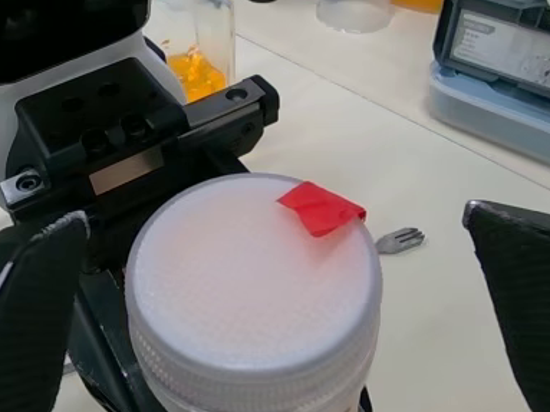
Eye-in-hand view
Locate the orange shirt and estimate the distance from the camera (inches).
I don't see an orange shirt.
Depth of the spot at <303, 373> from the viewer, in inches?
about 3.1 inches
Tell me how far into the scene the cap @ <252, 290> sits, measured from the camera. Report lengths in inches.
about 3.4 inches
